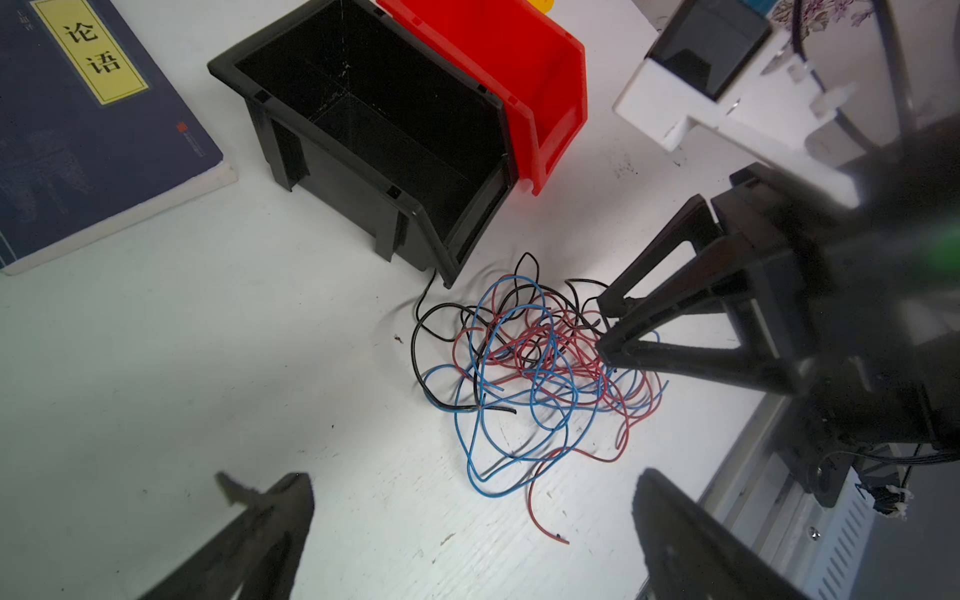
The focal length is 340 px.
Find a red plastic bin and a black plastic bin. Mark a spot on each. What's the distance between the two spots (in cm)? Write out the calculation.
Red plastic bin: at (498, 38), depth ≈ 32.6 cm
Black plastic bin: at (378, 128), depth ≈ 29.7 cm
Gap across the image ≈ 14.3 cm
Depth gap = 32.6 − 29.7 = 2.9 cm
Distance = √(gap across the image² + depth gap²) = √(14.3² + 2.9²) = 14.6 cm
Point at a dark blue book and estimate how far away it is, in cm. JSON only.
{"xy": [108, 153], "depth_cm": 21.8}
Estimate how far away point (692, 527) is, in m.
0.07
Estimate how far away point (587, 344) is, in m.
0.29
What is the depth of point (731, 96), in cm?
12.0
